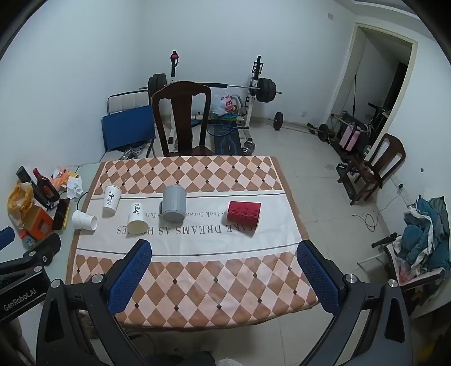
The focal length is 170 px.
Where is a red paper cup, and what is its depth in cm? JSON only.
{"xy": [240, 212], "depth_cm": 56.5}
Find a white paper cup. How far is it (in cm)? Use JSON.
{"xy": [137, 225], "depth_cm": 51.0}
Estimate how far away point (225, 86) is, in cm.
180.7
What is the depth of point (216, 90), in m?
2.045
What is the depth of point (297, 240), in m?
0.585
